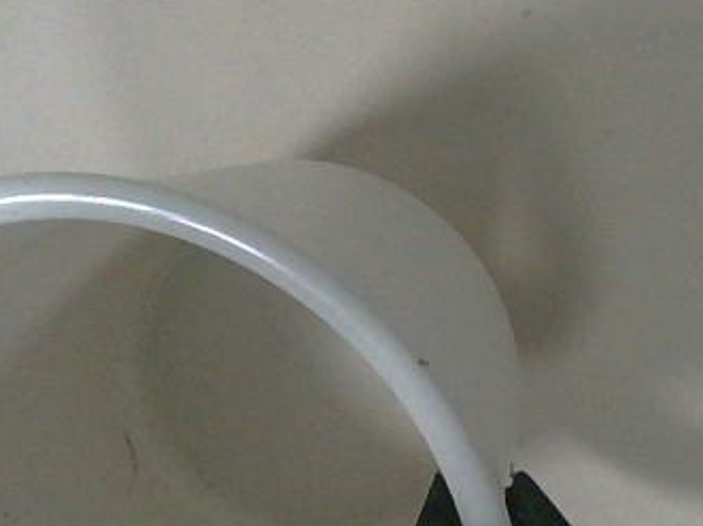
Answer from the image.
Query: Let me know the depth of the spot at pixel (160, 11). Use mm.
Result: 196 millimeters
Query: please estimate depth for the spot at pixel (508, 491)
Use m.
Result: 0.088 meters
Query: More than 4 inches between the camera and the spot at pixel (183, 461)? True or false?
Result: true
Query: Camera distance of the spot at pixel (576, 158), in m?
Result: 0.174 meters
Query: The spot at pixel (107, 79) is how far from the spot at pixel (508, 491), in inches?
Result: 6.0 inches
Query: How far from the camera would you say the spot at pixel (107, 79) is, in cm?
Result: 20.2 centimeters
